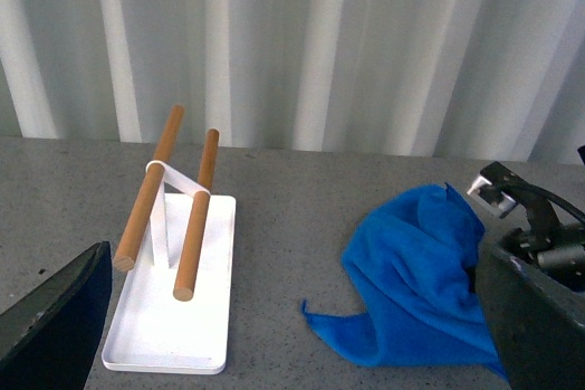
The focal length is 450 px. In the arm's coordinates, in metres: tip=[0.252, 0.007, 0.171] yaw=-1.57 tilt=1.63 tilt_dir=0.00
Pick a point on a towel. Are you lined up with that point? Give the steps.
Towel: pixel (418, 284)
Spot straight below the gripper: below the picture
Error right in the picture ≈ 0.162 m
Error up in the picture ≈ 0.253 m
Picture right, in the arm's axes = (cos(yaw), sin(yaw)) = (cos(-1.57), sin(-1.57)) = (0.001, -1.000)
Picture up, in the arm's axes = (-sin(yaw), cos(yaw)) = (1.000, 0.001)
Move = error right · picture right + error up · picture up = 0.162 · (0.001, -1.000) + 0.253 · (1.000, 0.001) = (0.253, -0.162) m
New position = tip + move = (0.252, 0.007) + (0.253, -0.162) = (0.505, -0.155) m
Length of the move = √(0.253² + (-0.162)²) = 0.300 m
Lined up (within 0.02 m)? 0.300 ≥ 0.02, so no
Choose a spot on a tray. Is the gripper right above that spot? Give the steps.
Tray: pixel (173, 322)
Spot straight below the gripper: below the picture
Error right in the picture ≈ -0.073 m
Error up in the picture ≈ 0.234 m
Picture right, in the arm's axes = (cos(yaw), sin(yaw)) = (cos(-1.57), sin(-1.57)) = (0.001, -1.000)
Picture up, in the arm's axes = (-sin(yaw), cos(yaw)) = (1.000, 0.001)
Move = error right · picture right + error up · picture up = -0.073 · (0.001, -1.000) + 0.234 · (1.000, 0.001) = (0.234, 0.073) m
New position = tip + move = (0.252, 0.007) + (0.234, 0.073) = (0.486, 0.080) m
Length of the move = √(0.234² + 0.073²) = 0.245 m
Lined up (within 0.02 m)? 0.245 ≥ 0.02, so no
